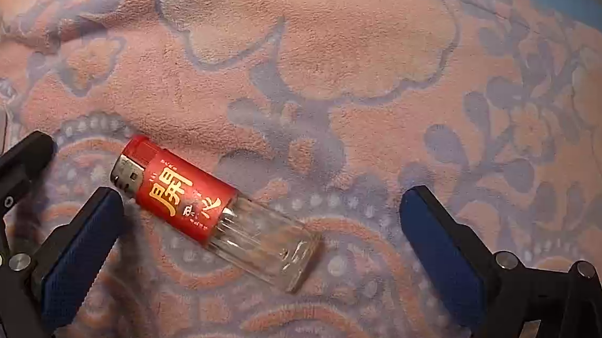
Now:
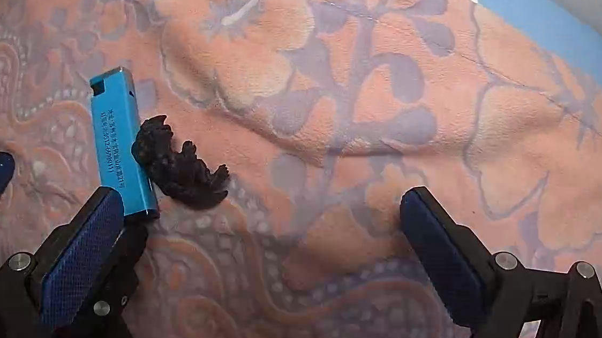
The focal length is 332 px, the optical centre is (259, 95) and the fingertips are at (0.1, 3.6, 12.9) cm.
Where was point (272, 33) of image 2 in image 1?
out of view
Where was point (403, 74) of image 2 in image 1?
out of view
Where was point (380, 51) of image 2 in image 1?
out of view
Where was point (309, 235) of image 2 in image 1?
[29, 97]
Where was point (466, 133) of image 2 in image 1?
out of view
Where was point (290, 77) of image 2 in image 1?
out of view
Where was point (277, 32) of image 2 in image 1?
out of view
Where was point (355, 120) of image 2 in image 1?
[66, 8]
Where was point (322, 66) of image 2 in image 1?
out of view
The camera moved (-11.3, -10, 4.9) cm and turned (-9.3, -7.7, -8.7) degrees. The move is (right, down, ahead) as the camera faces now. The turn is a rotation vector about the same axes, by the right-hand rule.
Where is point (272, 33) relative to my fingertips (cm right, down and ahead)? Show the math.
In image 1: out of view, so can't triangulate
Depth ~ 13.6 cm
Right of the camera = (x - centre x) * depth / focal length = (272 - 259) * 13.6 / 332 = 0.5 cm
Down from the camera = (y - centre y) * depth / focal length = (33 - 95) * 13.6 / 332 = -2.5 cm
Offset = (right, down, depth) - fingertips = (0.5, -2.5, 13.6) - (0.1, 3.6, 12.9) = (0.4, -6.1, 0.7) cm
Between the fingers? no
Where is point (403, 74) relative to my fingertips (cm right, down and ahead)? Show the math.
In image 1: out of view, so can't triangulate
Depth ~ 12.1 cm
Right of the camera ~ 5.6 cm
Down from the camera ~ -0.8 cm
Offset = (right, down, depth) - fingertips = (5.6, -0.8, 12.1) - (0.1, 3.6, 12.9) = (5.5, -4.4, -0.8) cm
Between the fingers? no
